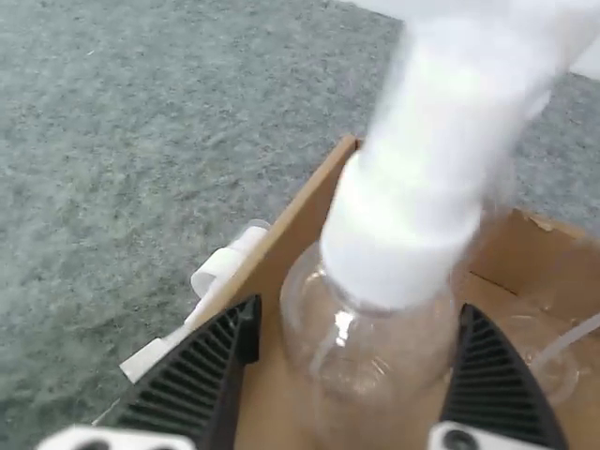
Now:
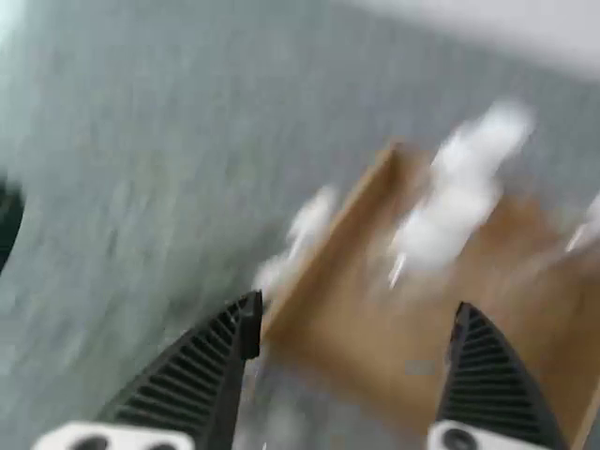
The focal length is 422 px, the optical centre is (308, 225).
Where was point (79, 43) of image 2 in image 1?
out of view
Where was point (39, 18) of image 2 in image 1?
out of view
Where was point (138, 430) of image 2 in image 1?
on the gripper
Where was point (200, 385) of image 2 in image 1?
on the gripper
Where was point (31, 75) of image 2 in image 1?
out of view
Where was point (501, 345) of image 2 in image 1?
on the gripper
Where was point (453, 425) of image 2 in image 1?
on the gripper
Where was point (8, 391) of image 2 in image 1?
out of view
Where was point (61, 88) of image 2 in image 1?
out of view
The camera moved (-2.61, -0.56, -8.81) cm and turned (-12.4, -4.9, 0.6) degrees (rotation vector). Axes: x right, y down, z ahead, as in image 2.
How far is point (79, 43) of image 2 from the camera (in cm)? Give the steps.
Same point in image 1: out of view, so can't triangulate
Depth by eye ≈ 43.7 cm
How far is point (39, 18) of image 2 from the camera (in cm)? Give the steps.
Same point in image 1: out of view, so can't triangulate
Depth by eye ≈ 44.8 cm
